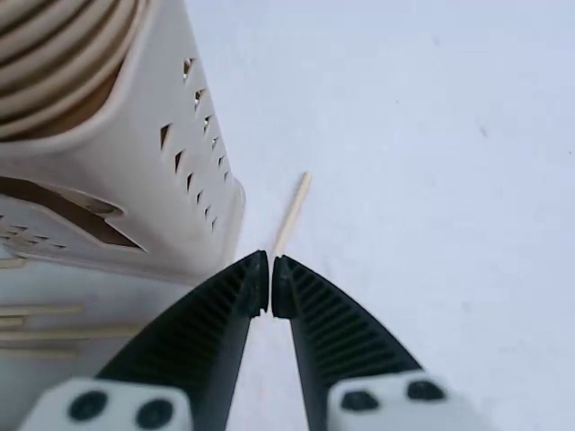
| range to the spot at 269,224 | 25.2 cm |
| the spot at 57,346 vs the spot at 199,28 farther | The spot at 199,28 |
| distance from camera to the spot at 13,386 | 22.0 cm |
